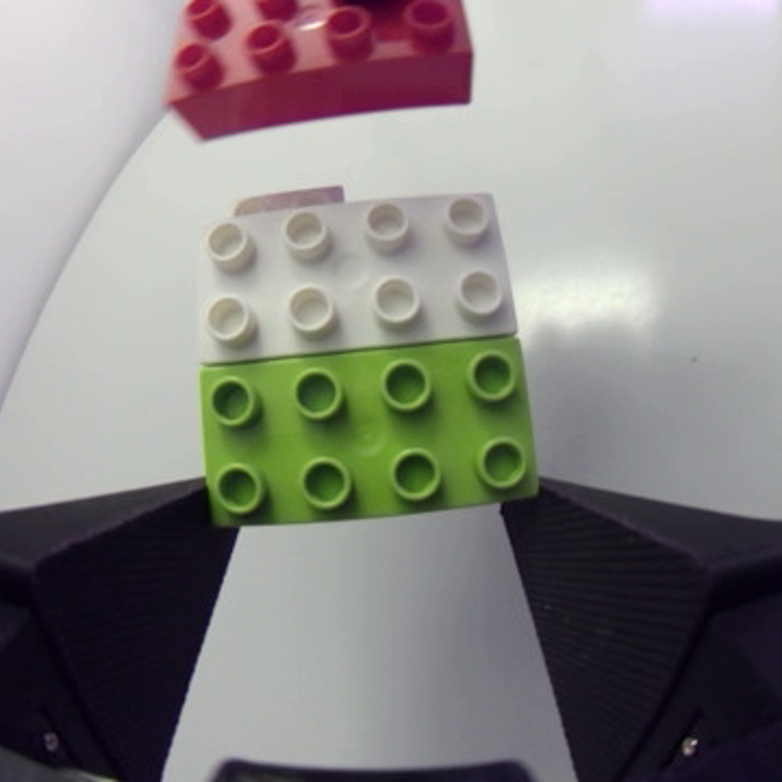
Q1. How long is the green brick seen at (350, 435) from one end to the other?
A1. 6.6 cm

Q2. Let me know whether the green brick seen at (350, 435) exceeds 2 cm in width.
A2. Yes

